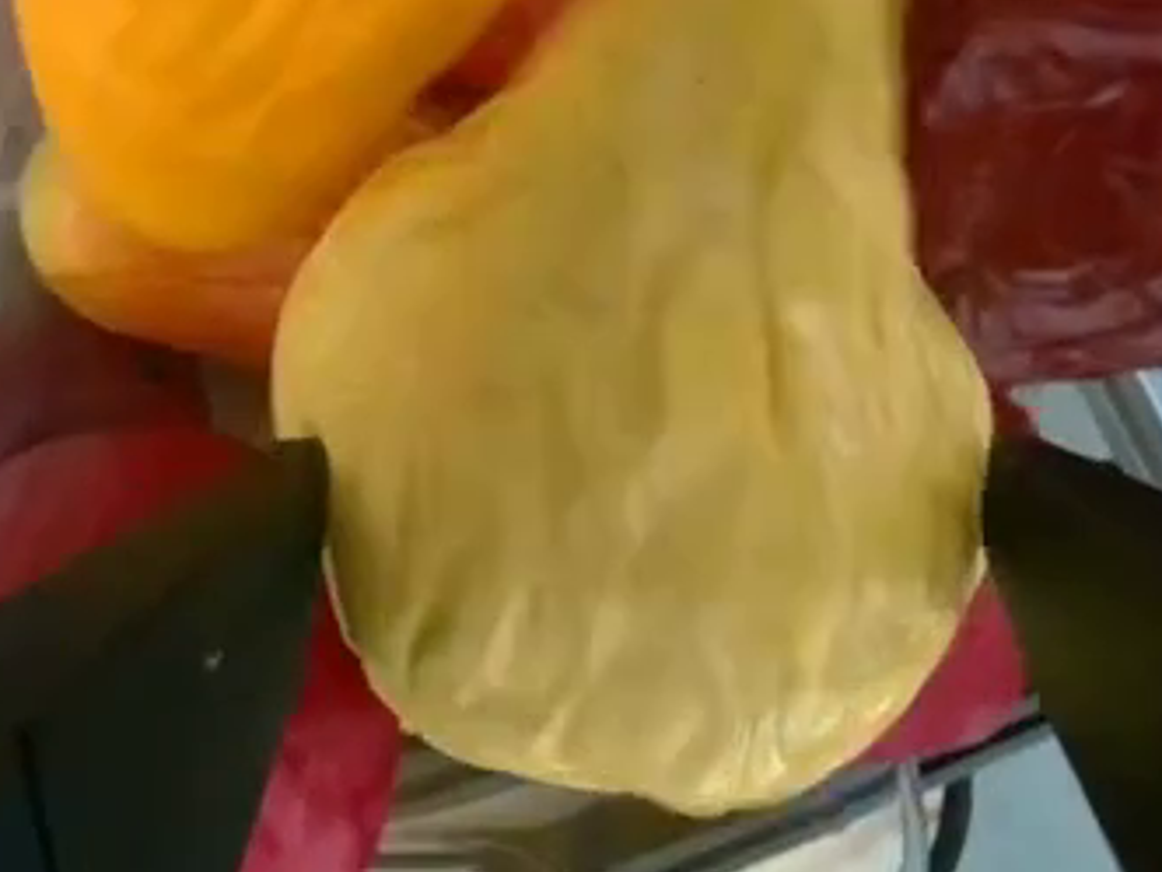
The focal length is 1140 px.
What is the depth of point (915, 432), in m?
0.104
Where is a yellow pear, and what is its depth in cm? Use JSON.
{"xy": [652, 355], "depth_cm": 10.1}
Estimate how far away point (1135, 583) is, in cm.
8.3
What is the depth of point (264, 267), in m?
0.144
